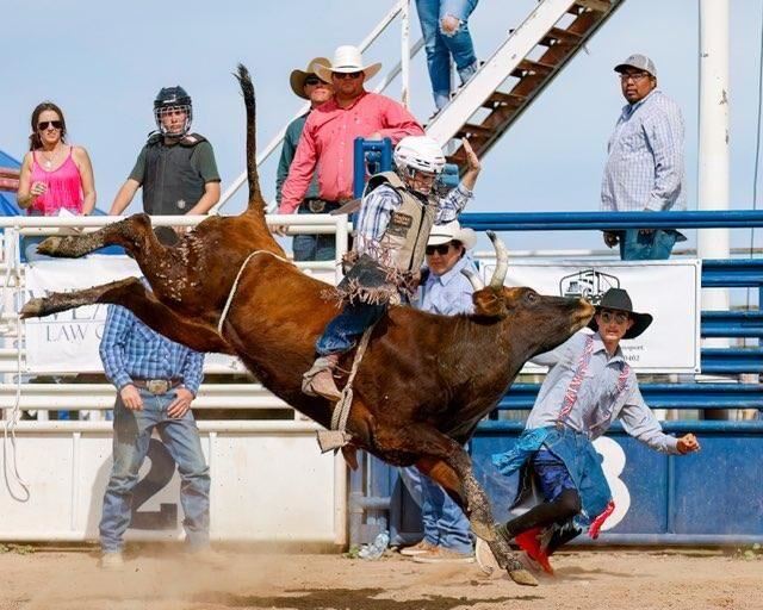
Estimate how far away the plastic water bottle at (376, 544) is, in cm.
1576.8
